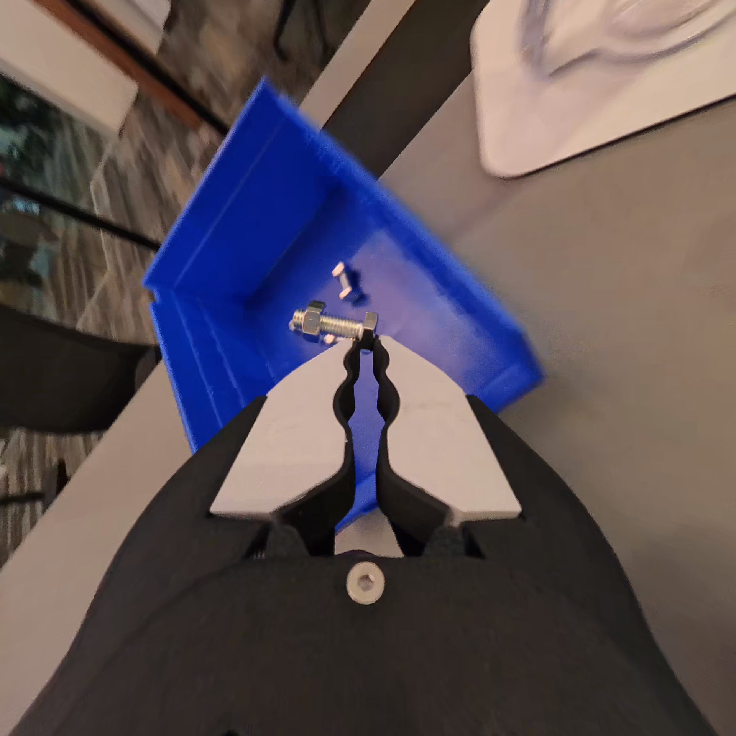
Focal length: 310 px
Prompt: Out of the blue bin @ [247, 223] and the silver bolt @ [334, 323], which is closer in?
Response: The silver bolt.

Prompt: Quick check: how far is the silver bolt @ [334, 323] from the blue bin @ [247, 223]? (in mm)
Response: 239 mm.

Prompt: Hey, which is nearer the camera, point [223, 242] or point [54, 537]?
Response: Point [223, 242].

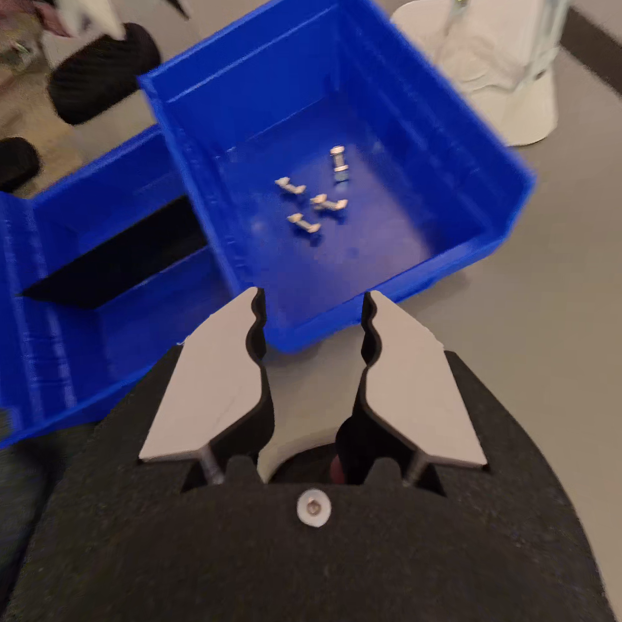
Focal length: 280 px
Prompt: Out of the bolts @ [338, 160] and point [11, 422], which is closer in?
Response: Point [11, 422].

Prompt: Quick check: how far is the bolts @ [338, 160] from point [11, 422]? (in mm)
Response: 383 mm.

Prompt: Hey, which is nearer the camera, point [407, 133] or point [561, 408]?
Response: Point [561, 408].

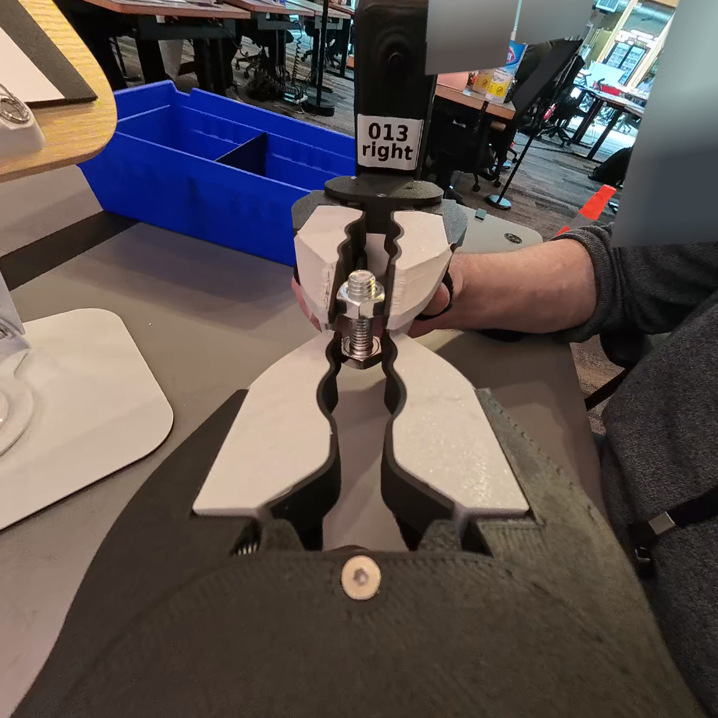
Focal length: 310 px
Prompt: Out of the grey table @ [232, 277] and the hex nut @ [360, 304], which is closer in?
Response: The hex nut.

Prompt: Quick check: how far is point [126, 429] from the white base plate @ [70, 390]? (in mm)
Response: 56 mm.

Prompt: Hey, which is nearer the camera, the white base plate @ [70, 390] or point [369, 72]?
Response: Point [369, 72].

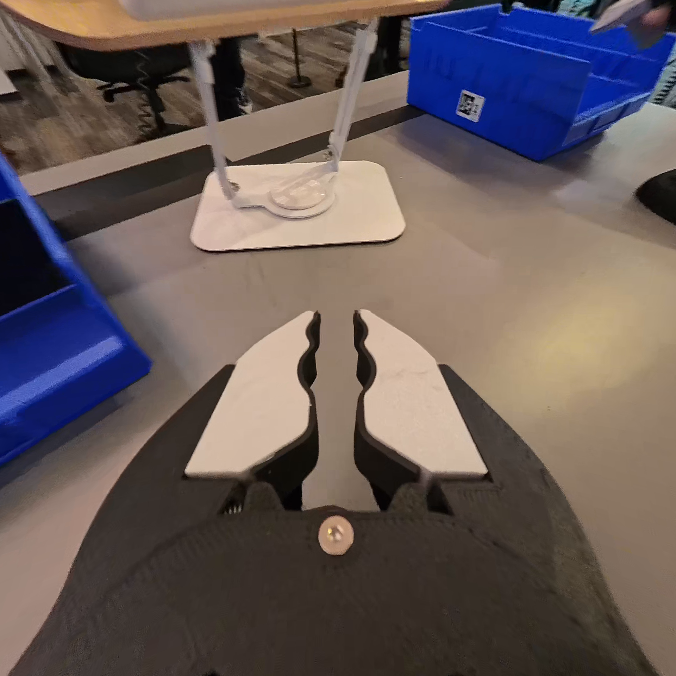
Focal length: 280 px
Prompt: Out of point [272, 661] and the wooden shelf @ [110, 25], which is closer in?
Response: Point [272, 661].

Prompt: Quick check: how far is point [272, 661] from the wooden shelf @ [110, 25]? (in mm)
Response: 259 mm.

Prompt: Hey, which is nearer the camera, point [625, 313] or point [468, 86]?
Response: Point [625, 313].

